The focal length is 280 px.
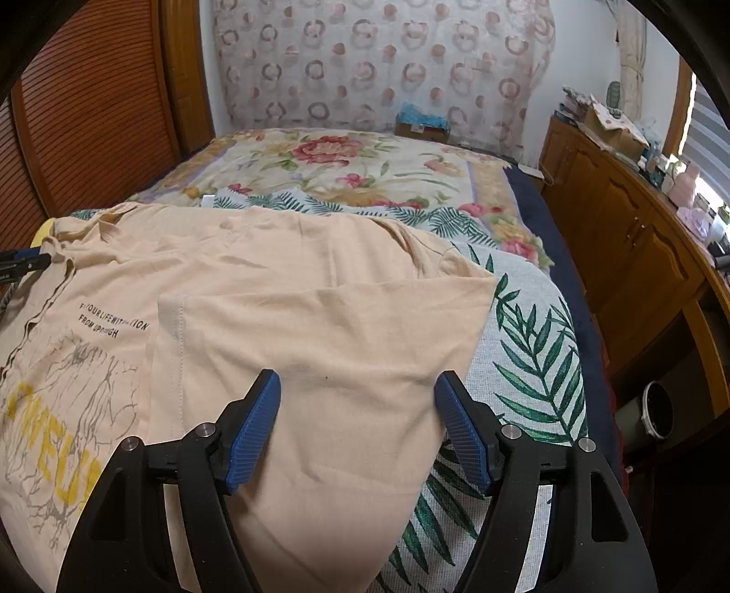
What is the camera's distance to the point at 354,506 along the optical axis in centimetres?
8.4

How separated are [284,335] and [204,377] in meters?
0.04

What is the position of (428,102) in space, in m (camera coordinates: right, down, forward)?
(0.447, -1.250, 1.396)

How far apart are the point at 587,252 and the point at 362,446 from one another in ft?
4.80

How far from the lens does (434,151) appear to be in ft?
3.27

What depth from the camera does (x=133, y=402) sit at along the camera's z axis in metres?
0.11

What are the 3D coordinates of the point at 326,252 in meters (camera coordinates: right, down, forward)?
(-0.019, -0.031, 0.171)

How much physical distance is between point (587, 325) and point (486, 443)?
1.996ft

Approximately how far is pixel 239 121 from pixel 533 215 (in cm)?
204.0

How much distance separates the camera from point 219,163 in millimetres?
891

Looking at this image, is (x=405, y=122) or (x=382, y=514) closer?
(x=382, y=514)

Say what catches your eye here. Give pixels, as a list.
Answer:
- cluttered wooden cabinet (639, 237)
- dark pot (657, 411)

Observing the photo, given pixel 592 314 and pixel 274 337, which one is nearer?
pixel 274 337

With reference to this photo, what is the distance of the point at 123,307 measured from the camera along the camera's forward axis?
143 mm

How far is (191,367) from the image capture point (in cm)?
12.1

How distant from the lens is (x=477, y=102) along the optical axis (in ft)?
4.27

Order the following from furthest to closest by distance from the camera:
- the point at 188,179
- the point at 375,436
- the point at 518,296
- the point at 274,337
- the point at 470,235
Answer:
the point at 188,179 > the point at 470,235 > the point at 518,296 > the point at 274,337 > the point at 375,436

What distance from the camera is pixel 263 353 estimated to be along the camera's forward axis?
0.13m
